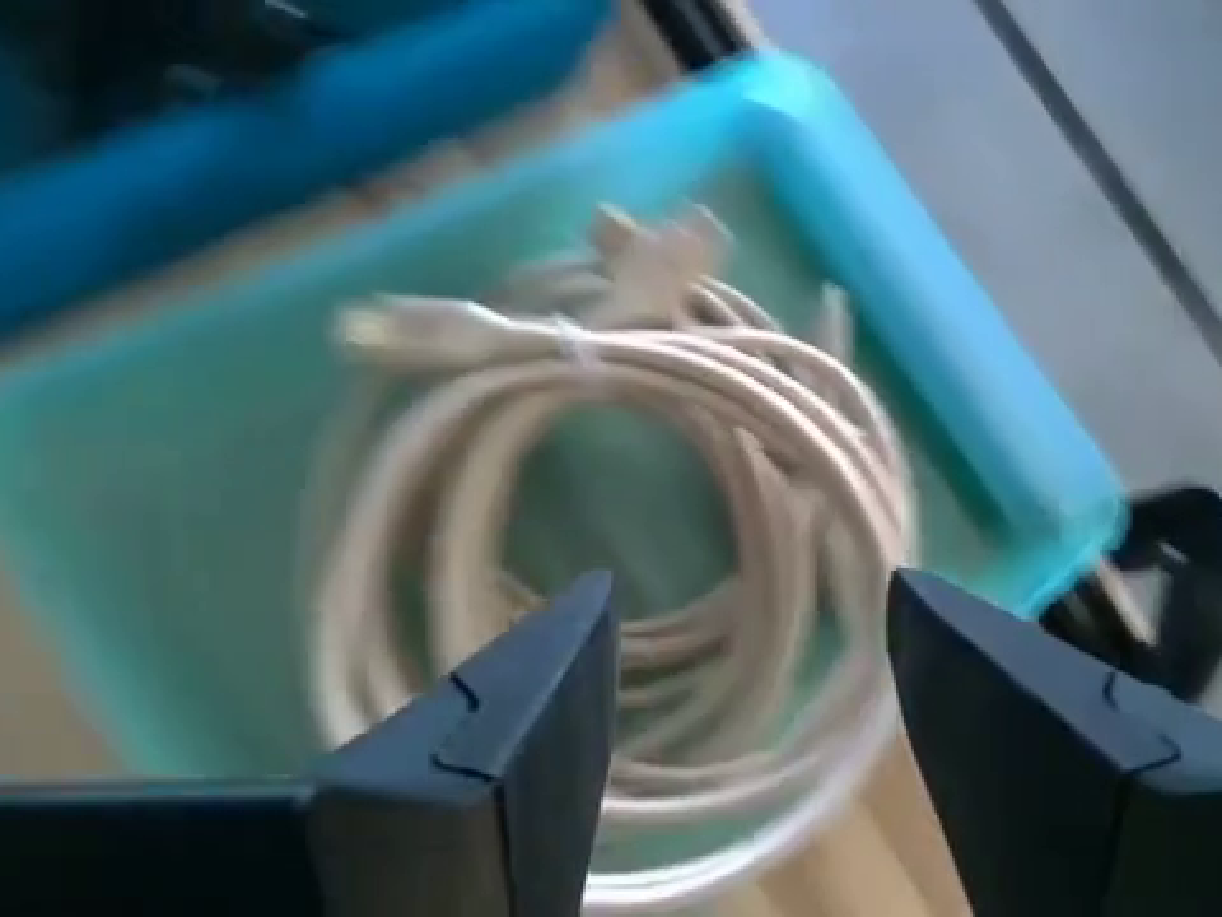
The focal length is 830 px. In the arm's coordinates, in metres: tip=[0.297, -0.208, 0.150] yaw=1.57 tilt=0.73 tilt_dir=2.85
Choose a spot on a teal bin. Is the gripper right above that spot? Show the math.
Teal bin: at (120, 475)
Going straight down, the gripper lands at: (591, 682)
Gap right in the image ~ -0.141 m
Gap up in the image ~ 0.055 m
Image right, in the arm's axes = (cos(yaw), sin(yaw)) = (cos(1.57), sin(1.57)) = (0.001, 1.000)
Image up, in the arm's axes = (-sin(yaw), cos(yaw)) = (-1.000, 0.001)
Move = gap right * image right + gap up * image up = -0.141 * (0.001, 1.000) + 0.055 * (-1.000, 0.001) = (-0.055, -0.141) m
New position = tip + move = (0.297, -0.208) + (-0.055, -0.141) = (0.242, -0.349) m
Distance to move = sqrt((-0.055)**2 + (-0.141)**2) = 0.151 m
Lined up (within 0.02 m)? 0.151 >= 0.02, so no
